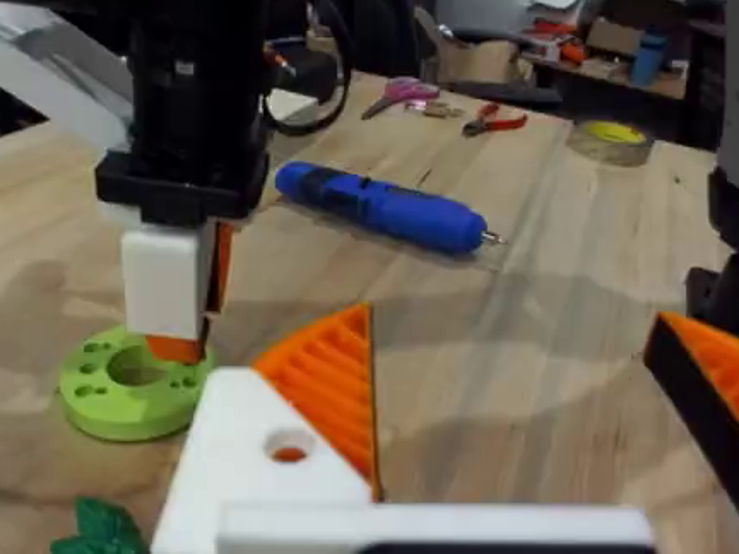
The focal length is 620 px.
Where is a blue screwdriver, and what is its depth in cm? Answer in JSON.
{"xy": [414, 216], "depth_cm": 54.3}
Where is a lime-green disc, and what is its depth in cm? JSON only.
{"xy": [129, 394], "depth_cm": 34.9}
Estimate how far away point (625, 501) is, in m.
0.35
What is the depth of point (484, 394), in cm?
41.1
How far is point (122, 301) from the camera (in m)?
0.45
